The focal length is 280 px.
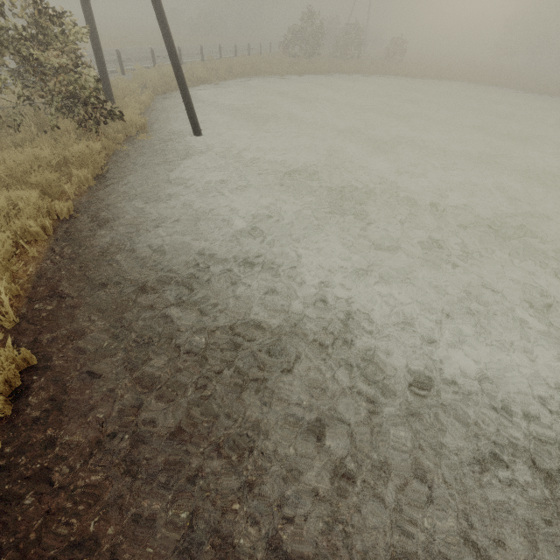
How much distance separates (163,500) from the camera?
237 centimetres

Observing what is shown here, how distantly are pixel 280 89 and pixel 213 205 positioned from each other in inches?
585

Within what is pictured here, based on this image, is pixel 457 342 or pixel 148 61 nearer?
pixel 457 342

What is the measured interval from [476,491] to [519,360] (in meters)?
2.08

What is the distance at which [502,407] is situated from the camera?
131 inches

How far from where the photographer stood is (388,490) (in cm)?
259

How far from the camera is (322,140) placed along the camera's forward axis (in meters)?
10.5

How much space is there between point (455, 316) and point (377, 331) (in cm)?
141

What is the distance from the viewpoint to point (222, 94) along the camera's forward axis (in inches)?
571

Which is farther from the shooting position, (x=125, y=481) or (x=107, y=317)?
(x=107, y=317)

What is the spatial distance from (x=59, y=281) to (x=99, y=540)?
3.30 meters

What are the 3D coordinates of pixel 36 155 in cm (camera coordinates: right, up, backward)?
(-502, 257, -577)

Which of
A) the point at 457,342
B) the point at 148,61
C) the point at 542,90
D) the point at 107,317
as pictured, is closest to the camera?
the point at 107,317

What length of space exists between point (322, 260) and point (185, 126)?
325 inches

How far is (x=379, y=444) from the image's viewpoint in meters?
2.88

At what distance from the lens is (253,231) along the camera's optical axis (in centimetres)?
557

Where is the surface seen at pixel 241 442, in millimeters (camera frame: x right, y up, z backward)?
(-384, -1599, -2758)

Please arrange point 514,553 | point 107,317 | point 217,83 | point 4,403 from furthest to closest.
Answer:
point 217,83 > point 107,317 > point 4,403 > point 514,553

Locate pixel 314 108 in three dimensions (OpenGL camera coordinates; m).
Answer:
(1.75, 8.66, -14.17)

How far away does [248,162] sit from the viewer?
823 cm

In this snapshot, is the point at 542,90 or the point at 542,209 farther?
the point at 542,90

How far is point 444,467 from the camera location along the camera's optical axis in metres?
2.78
